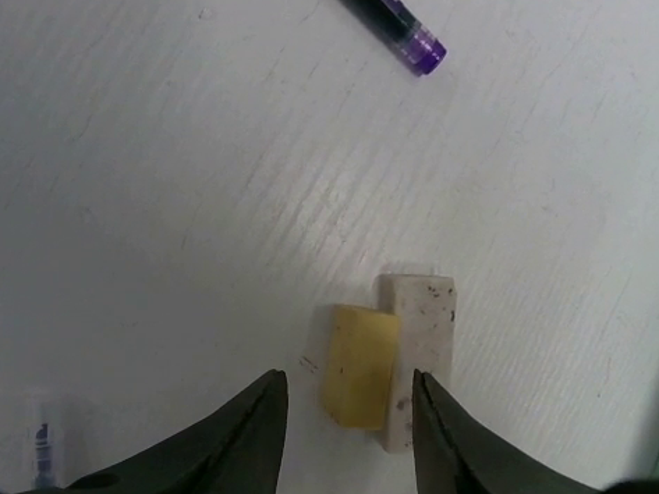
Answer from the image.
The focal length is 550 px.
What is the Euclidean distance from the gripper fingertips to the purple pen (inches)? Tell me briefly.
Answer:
Measured from the fingertips, the purple pen is 4.2 inches away.
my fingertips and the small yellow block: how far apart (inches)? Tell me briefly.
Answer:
The straight-line distance between the gripper tips and the small yellow block is 0.6 inches.
